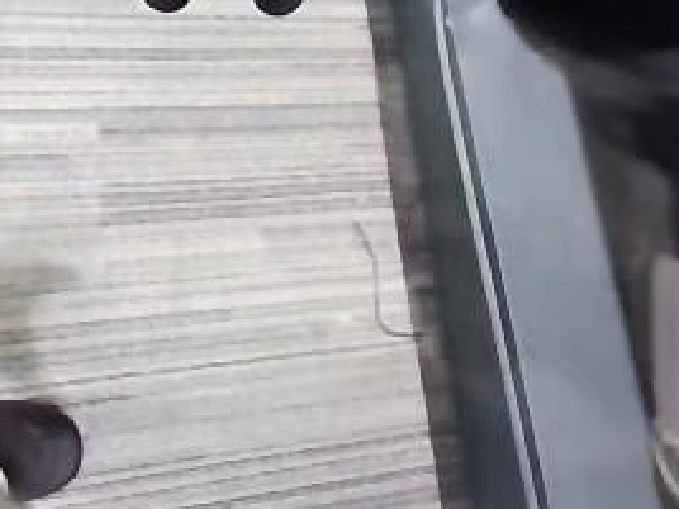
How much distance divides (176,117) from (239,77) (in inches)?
2.72

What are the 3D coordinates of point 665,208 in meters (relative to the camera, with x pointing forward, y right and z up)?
(0.079, 0.031, 0.005)

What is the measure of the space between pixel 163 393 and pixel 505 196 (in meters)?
0.296

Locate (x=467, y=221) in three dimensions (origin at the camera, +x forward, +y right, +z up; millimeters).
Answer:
(569, 91, 25)

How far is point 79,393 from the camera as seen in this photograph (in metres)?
0.568

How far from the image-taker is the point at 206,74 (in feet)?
2.091

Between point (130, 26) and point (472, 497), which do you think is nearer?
point (130, 26)

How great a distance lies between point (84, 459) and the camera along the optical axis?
1.851 ft

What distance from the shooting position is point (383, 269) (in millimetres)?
677

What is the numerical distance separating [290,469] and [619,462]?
9.30 inches

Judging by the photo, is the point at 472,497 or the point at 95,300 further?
the point at 472,497

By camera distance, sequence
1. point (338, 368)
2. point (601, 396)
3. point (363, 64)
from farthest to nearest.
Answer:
point (363, 64)
point (338, 368)
point (601, 396)

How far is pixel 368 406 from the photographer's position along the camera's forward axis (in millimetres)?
653

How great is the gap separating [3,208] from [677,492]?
54.8 cm

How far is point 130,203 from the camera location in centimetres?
59.9

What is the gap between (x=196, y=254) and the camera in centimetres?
61.6

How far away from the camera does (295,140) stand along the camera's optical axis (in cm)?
66.3

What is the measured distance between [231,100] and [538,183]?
25.7 centimetres

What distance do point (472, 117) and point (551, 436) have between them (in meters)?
0.227

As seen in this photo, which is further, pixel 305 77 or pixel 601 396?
pixel 305 77

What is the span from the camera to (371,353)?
2.170 ft

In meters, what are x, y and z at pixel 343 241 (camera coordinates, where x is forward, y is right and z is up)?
(0.667, 0.002, 0.012)

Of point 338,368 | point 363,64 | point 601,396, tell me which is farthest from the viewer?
point 363,64
